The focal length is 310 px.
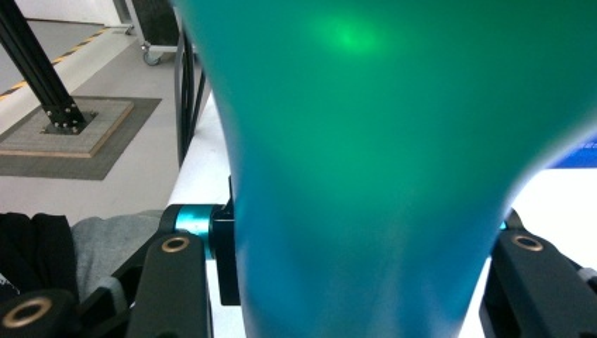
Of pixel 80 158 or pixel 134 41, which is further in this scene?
pixel 134 41

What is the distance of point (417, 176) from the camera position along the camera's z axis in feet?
0.156

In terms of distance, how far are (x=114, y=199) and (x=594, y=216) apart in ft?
4.377

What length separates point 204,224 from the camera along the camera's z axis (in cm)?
8.4

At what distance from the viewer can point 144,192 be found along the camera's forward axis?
47.32 inches

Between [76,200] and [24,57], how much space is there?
2.265ft

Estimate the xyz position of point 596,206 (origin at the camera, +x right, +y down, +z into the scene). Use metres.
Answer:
(0.231, 0.029, 0.236)

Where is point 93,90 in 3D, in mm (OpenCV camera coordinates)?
(-1203, -458, 1788)

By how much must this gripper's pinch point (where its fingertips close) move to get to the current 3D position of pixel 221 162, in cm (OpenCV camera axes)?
(-7.7, -1.2, 16.3)

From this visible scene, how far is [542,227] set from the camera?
0.726 feet

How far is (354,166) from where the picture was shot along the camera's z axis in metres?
0.048

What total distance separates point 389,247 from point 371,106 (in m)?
0.027

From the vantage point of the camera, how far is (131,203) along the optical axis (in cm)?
116.3

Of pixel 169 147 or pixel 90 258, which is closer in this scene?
pixel 90 258

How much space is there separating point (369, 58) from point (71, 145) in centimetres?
168.5

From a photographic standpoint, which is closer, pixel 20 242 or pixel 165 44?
pixel 20 242

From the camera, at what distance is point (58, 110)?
4.684 ft

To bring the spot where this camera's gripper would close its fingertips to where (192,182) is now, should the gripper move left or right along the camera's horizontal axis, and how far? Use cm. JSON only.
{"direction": "left", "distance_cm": 9.8}

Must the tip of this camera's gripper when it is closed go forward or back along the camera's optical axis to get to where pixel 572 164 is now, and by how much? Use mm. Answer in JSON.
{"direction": "forward", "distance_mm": 153}

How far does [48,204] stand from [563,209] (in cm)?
148.1

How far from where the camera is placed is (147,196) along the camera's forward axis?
1.186 m

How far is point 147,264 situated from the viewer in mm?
63

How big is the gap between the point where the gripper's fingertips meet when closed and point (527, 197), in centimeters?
21.7

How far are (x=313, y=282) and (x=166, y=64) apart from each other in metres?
2.303

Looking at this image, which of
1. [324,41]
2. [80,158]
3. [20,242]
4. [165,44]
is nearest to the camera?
[324,41]

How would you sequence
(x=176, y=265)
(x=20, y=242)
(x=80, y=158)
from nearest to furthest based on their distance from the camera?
(x=176, y=265) < (x=20, y=242) < (x=80, y=158)

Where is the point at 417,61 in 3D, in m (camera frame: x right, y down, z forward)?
(0.015, -0.014, 0.039)
